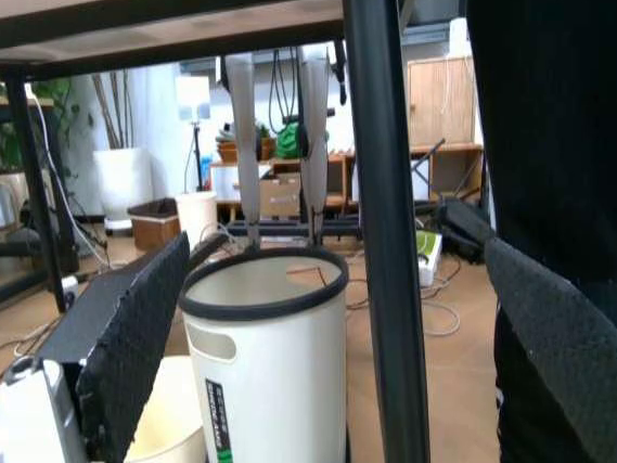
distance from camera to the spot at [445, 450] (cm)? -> 78.6 centimetres
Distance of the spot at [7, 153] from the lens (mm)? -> 2494 millimetres
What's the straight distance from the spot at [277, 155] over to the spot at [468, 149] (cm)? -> 120.4 centimetres
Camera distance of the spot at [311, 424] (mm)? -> 405 millimetres
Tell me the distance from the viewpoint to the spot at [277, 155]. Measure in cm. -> 238.8 centimetres
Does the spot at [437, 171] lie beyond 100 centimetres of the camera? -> Yes
